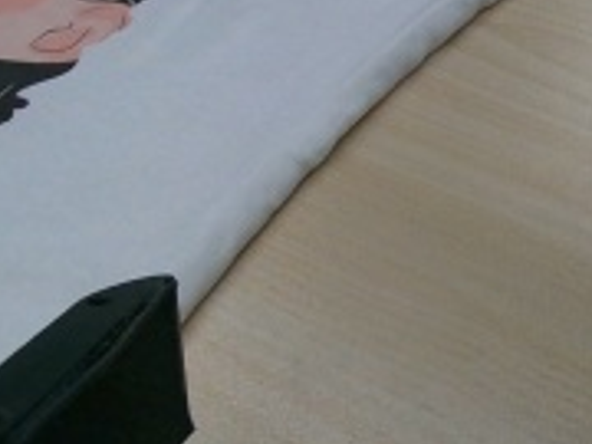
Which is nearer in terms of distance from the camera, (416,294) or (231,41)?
(416,294)

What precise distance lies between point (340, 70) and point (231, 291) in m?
0.067

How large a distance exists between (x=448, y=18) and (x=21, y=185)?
4.46 inches

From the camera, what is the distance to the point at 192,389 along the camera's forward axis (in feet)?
0.429

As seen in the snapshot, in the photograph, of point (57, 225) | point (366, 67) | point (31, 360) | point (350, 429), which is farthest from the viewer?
point (366, 67)

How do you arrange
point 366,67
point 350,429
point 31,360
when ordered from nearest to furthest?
point 31,360 → point 350,429 → point 366,67

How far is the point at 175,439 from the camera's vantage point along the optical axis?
9.2cm

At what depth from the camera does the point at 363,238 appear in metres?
0.149

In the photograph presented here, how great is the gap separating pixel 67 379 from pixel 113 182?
9.7cm

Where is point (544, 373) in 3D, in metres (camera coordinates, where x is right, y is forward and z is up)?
(0.045, 0.124, -0.028)

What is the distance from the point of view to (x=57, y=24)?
0.206 meters

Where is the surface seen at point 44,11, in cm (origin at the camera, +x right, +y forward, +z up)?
(-6.7, 21.1, 5.7)

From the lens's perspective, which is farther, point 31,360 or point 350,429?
point 350,429

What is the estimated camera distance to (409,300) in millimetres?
138

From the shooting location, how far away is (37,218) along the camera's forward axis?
0.521ft

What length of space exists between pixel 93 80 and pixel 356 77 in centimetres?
6.5

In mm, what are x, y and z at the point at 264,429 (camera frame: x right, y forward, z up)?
(-5, 124, -36)

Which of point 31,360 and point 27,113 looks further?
point 27,113

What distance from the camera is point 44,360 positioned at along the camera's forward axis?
0.074m

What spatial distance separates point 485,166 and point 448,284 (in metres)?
0.034

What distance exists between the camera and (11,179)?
0.168 metres

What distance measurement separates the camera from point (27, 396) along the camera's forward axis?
0.068m

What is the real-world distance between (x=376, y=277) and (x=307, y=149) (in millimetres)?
37
